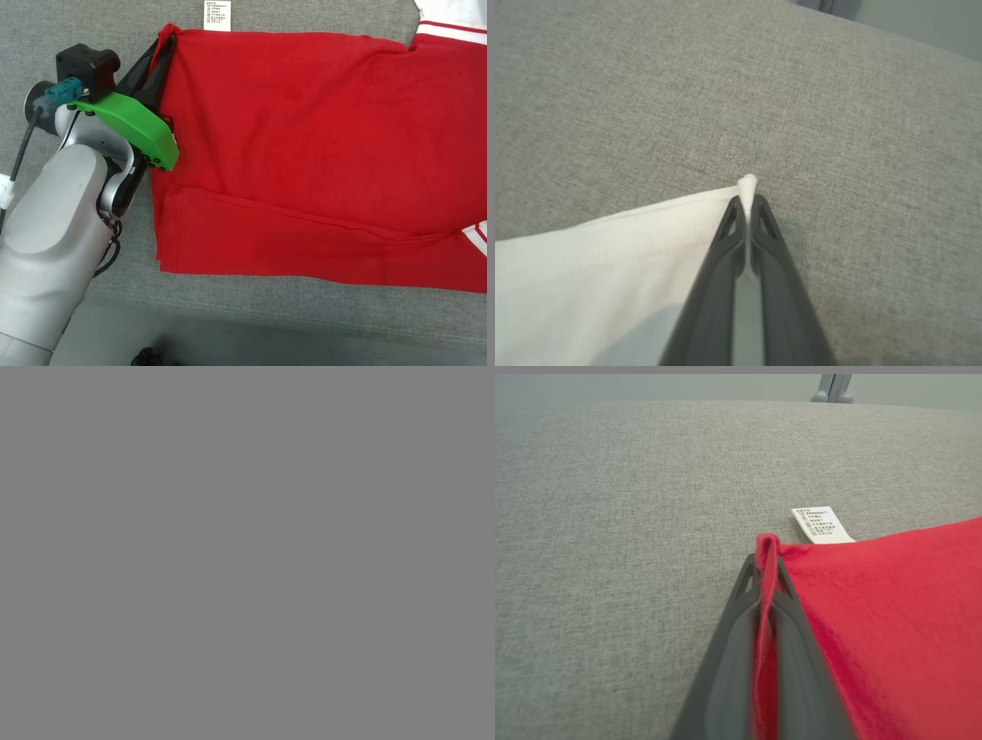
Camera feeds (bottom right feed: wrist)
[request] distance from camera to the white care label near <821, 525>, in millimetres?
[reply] 136 mm
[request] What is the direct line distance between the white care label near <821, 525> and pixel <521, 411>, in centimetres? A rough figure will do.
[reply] 27 cm
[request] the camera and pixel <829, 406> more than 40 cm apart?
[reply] No
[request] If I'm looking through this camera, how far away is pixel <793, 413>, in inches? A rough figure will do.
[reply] 9 in
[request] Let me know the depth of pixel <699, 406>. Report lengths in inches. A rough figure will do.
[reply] 9 in
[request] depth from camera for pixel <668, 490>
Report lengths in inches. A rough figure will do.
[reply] 6 in
